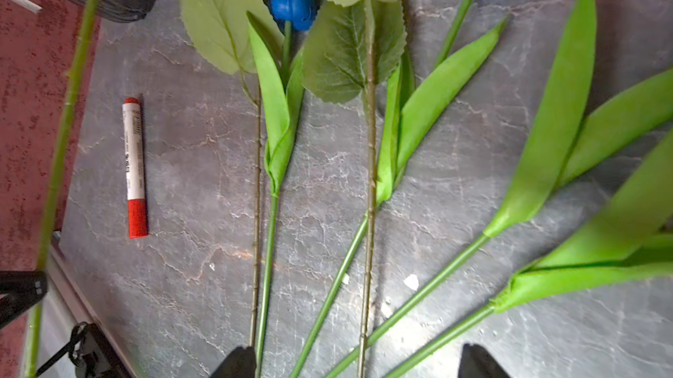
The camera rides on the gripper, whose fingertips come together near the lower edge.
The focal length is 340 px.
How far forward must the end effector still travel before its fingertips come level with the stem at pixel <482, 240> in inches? Approximately 3.1 in.
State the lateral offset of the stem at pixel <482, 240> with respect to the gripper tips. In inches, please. Right by 2.6 in.
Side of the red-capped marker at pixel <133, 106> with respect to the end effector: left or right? Left.
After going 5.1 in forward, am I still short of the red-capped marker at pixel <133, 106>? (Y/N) Y.
